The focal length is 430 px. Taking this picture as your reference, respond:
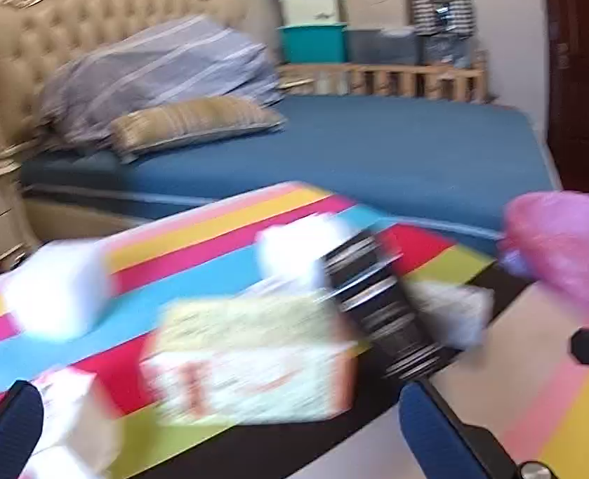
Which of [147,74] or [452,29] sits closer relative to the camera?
[147,74]

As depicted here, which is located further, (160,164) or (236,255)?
(160,164)

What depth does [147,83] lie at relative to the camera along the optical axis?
5.332ft

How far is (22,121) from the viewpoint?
61.96 inches

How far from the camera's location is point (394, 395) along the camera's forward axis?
0.760ft

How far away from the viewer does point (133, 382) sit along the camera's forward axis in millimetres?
242

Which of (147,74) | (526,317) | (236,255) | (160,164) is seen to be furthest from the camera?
(147,74)

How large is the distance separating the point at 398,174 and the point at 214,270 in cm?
72.5

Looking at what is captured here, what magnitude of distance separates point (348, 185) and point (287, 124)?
0.708 meters

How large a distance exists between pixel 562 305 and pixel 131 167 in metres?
1.240

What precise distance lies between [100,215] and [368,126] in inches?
38.99

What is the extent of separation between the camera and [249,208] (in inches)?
19.22

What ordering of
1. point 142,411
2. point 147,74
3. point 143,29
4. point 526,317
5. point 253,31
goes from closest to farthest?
point 142,411 < point 526,317 < point 147,74 < point 143,29 < point 253,31

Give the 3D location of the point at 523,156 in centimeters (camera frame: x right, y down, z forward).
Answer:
(70.9, -25.7, 118.3)

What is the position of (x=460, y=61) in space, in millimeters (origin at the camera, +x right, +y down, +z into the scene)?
(1262, -1305, 2860)

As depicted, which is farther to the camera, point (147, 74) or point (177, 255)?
point (147, 74)

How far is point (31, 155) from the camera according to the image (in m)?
1.598

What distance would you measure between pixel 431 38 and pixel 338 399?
3268 mm

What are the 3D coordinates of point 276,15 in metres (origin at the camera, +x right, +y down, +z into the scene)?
(-0.093, -1.933, 3.407)

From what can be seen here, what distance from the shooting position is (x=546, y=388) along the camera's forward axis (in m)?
0.224

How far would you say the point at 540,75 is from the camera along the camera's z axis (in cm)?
322.1

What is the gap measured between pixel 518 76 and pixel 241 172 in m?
3.383

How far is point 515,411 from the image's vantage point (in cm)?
21.2
